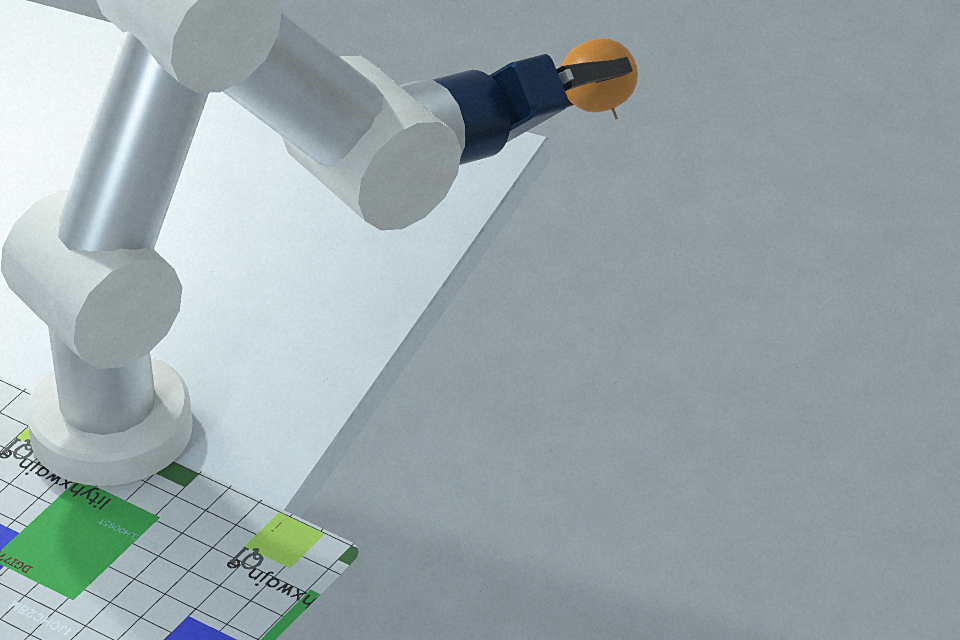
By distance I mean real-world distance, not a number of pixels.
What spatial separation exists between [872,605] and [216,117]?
102.7 centimetres

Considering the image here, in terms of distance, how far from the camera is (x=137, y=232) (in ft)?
11.650

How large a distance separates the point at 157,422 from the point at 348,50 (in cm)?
177.5

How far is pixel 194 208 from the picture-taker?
3.929m

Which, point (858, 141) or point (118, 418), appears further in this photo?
point (858, 141)

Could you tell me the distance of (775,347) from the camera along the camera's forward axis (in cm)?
496.8

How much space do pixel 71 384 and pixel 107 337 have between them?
0.086 metres

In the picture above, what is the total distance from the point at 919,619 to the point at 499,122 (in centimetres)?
112.6

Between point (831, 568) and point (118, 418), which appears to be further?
point (831, 568)

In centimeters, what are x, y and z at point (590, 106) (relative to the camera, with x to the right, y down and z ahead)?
(9.5, -18.3, 384.0)

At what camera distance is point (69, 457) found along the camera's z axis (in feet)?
11.981

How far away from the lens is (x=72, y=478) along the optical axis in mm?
3667

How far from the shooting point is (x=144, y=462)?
3659 mm

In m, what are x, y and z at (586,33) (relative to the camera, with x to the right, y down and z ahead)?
(0.128, -0.345, 5.402)

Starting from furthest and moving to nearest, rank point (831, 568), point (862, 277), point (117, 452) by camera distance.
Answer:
1. point (862, 277)
2. point (831, 568)
3. point (117, 452)

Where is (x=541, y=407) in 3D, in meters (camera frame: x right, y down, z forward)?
(0.067, 0.096, 4.911)

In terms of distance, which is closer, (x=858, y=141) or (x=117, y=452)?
(x=117, y=452)

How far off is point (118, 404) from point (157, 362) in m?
0.092

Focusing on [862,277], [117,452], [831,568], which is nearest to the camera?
[117,452]

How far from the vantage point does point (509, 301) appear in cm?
504.4

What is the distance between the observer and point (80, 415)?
143.94 inches

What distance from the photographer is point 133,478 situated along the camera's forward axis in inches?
144.27

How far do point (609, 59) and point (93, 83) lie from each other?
1.706 feet
